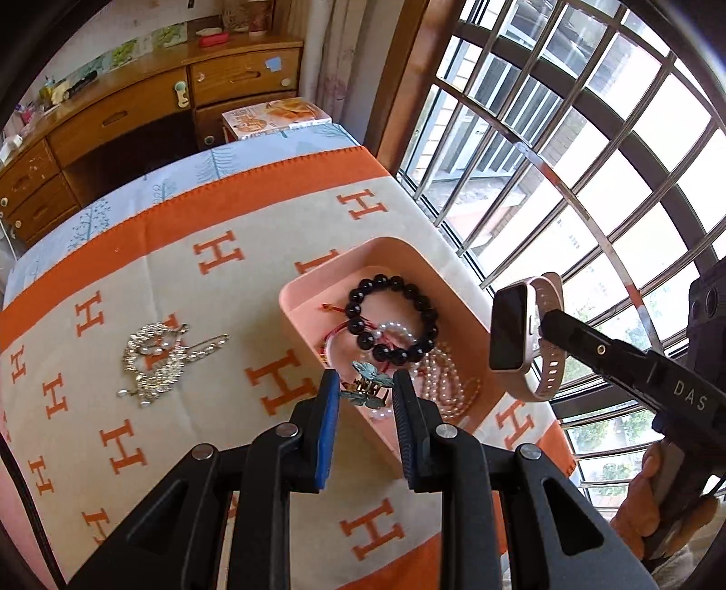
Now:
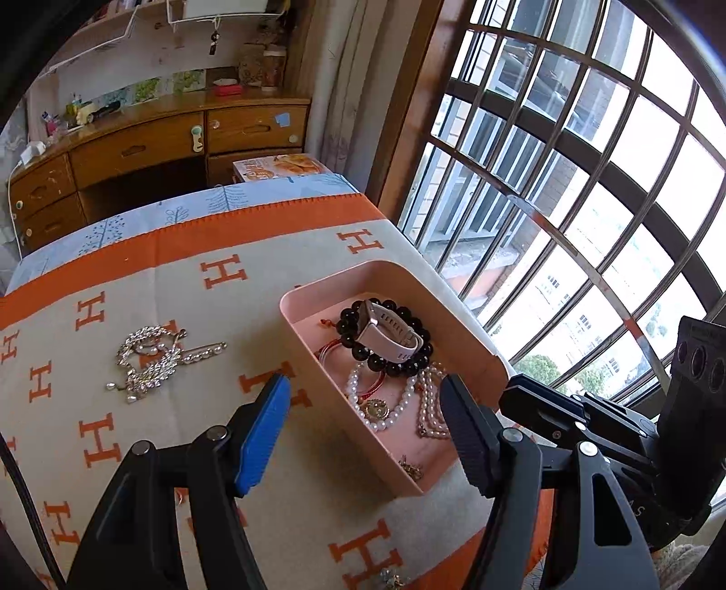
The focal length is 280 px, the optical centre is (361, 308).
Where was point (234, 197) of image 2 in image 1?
[224, 161]
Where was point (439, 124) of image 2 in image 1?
[445, 65]
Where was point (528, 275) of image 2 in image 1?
[539, 228]
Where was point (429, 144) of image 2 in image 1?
[434, 86]
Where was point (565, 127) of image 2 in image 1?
[586, 86]
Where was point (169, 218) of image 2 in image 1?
[156, 195]
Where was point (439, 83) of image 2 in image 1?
[446, 25]
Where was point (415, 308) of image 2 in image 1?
[421, 285]
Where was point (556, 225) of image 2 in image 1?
[569, 185]
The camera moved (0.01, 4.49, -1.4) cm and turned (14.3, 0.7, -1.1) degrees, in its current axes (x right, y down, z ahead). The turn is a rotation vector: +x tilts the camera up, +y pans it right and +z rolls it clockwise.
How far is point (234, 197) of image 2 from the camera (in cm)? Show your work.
In image 1: (224, 161)
Lens distortion: too large to triangulate
Depth ≈ 37.0 cm
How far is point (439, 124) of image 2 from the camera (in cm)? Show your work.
In image 1: (445, 65)
Lens distortion: too large to triangulate
Depth ≈ 65.3 cm
